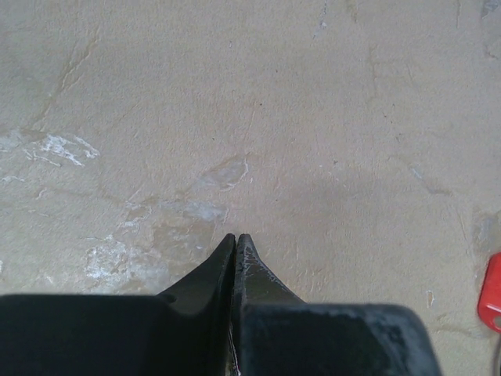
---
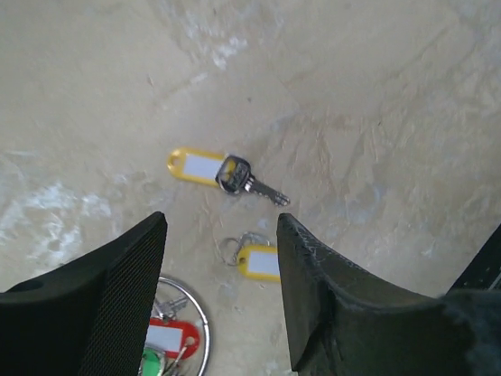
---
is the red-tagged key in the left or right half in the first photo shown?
Right
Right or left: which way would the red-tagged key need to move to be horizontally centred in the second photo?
Right
